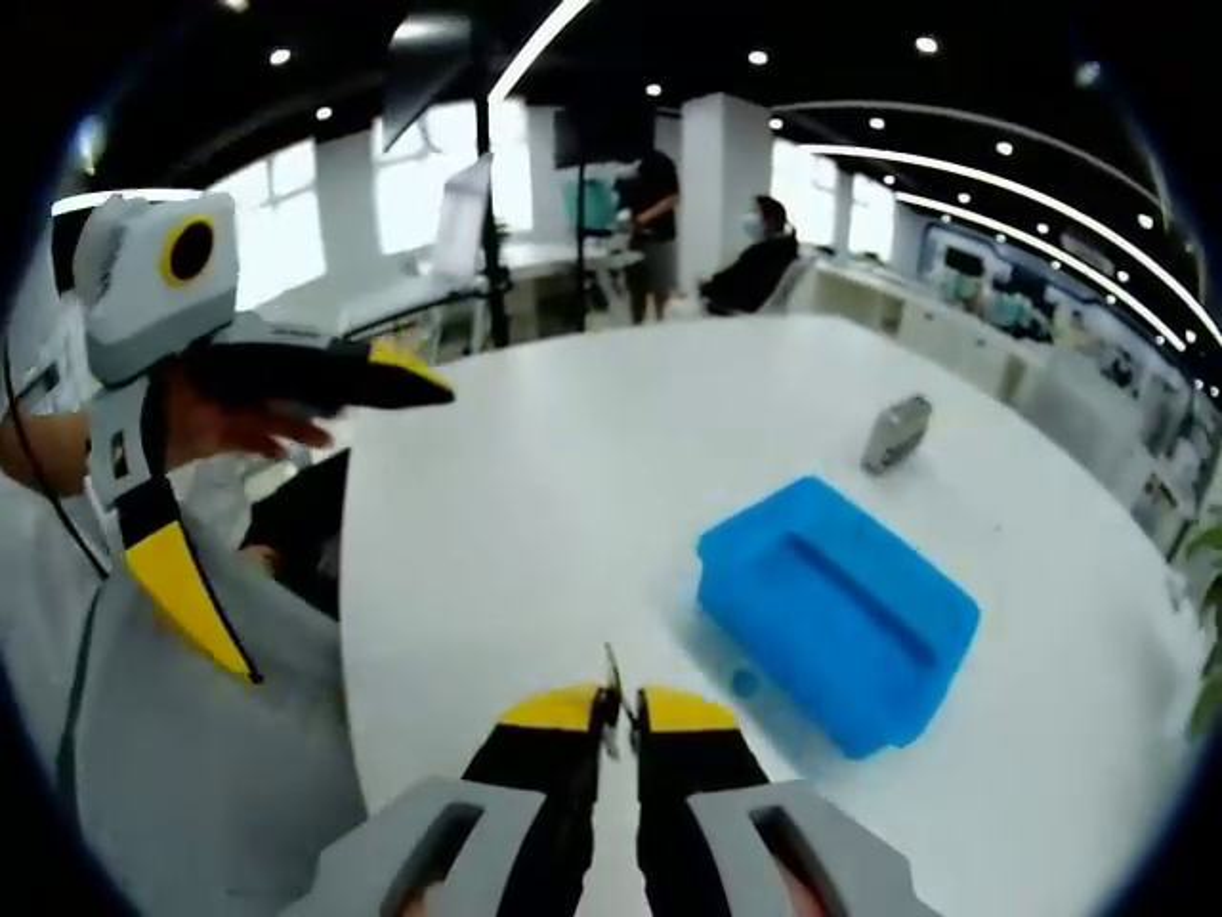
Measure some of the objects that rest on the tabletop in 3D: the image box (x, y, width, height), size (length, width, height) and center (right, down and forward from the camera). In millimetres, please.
- blue plastic tray: [699, 478, 281, 280]; [186, 132, 48]; [147, 95, 210] mm

